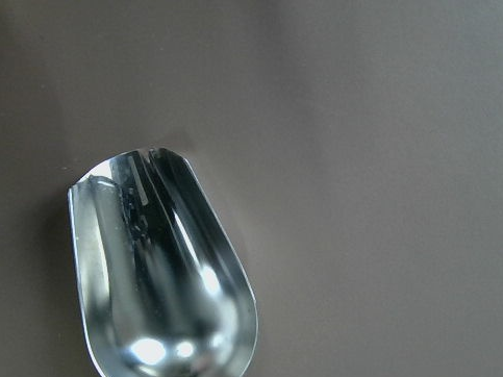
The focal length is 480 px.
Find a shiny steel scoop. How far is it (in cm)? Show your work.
Location: (168, 299)
Edge pixels: (86, 340), (256, 313)
Span in the image = √((256 - 86)² + (340 - 313)²) = 172 px
Actual span ≈ 9.7 cm
Depth = focal length × actual span / span in the image = 480 × 9.7 / 172 = 27.1 cm
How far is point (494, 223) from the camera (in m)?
0.294
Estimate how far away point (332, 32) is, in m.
0.268
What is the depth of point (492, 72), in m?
0.273
